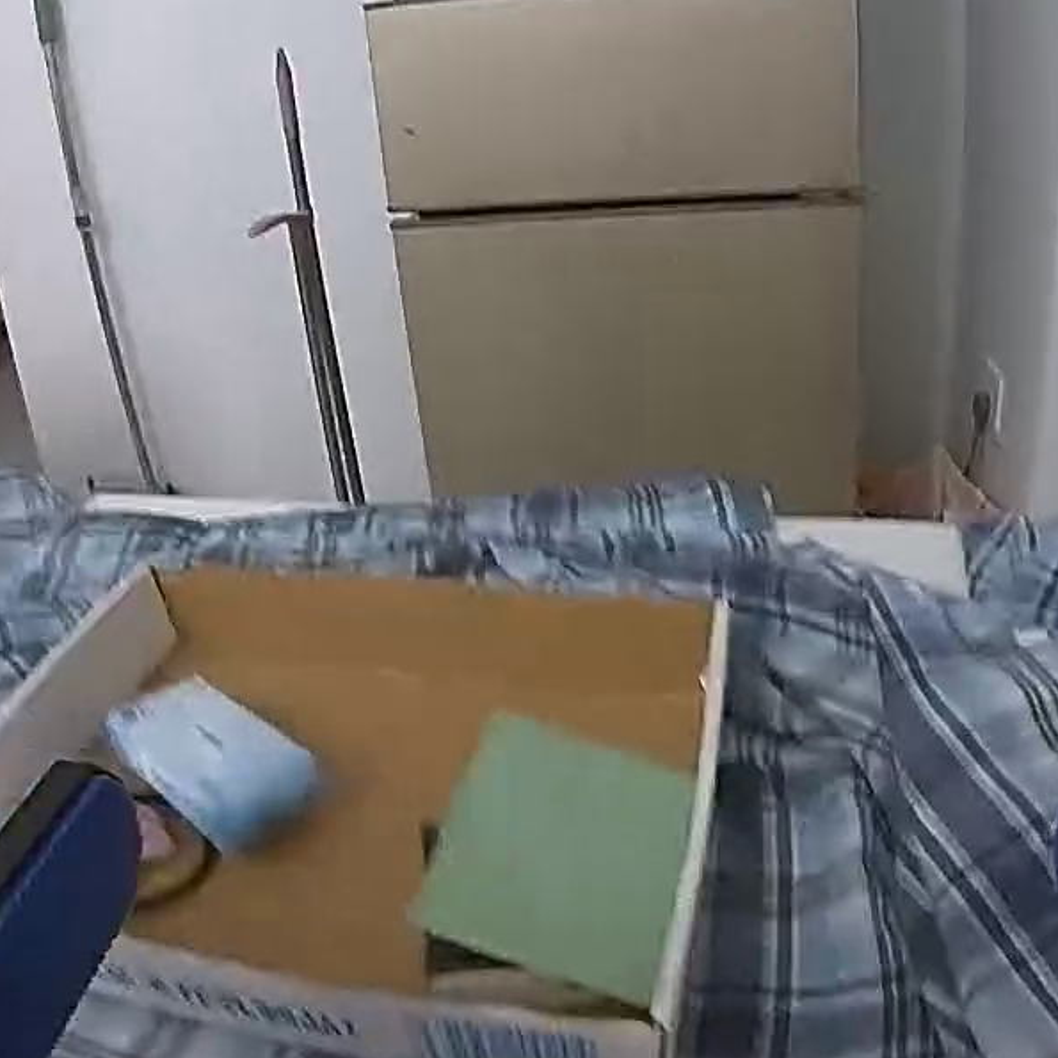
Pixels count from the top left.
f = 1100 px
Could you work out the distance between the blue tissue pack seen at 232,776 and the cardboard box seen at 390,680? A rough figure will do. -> around 10 cm
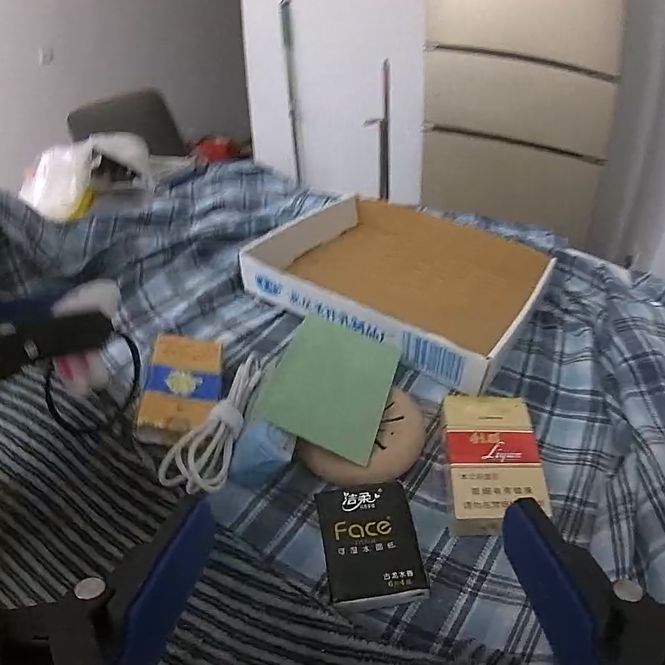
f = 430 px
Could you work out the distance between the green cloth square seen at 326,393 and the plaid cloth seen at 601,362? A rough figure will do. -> around 23 cm
